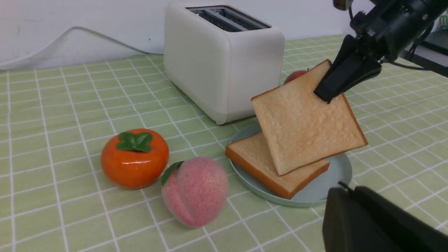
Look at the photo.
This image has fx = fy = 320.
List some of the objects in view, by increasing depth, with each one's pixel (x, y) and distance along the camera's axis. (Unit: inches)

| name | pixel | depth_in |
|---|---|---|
| pink peach | [195, 191] | 13.5 |
| orange persimmon | [134, 159] | 15.3 |
| white toaster | [222, 56] | 18.5 |
| gray plate | [340, 169] | 19.0 |
| red apple | [294, 75] | 23.8 |

